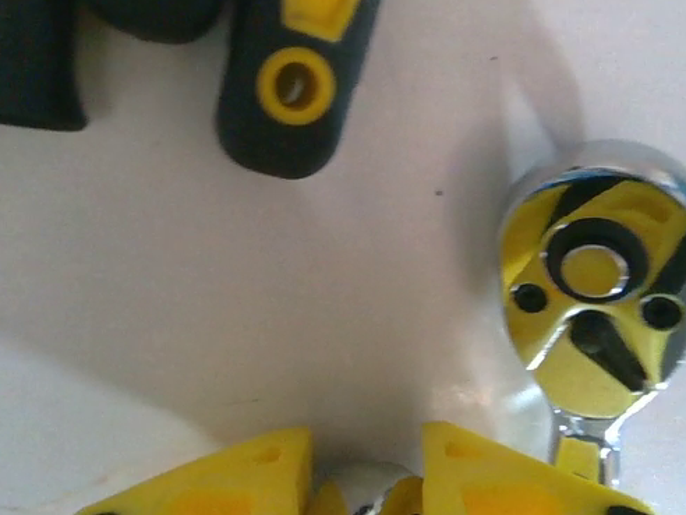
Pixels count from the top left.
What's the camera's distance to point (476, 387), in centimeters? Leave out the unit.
9.8
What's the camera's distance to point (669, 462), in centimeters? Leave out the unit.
11.6
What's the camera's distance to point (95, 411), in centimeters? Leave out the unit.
8.4
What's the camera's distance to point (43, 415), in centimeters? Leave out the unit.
8.3
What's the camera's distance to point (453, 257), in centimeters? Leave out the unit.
8.8
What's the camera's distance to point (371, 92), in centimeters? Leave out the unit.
7.6
